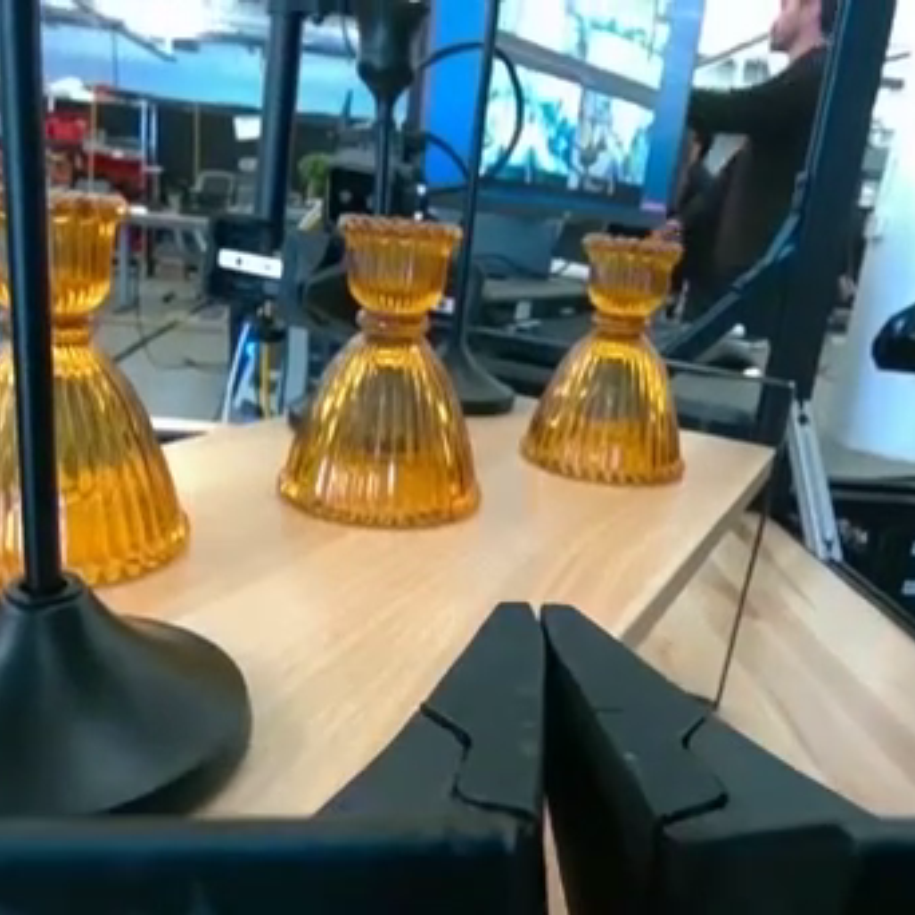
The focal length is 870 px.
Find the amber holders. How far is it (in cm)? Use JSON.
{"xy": [375, 389], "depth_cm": 28.1}
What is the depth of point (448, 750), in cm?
6.8
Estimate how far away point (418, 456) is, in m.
0.281
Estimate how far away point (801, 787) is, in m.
0.063
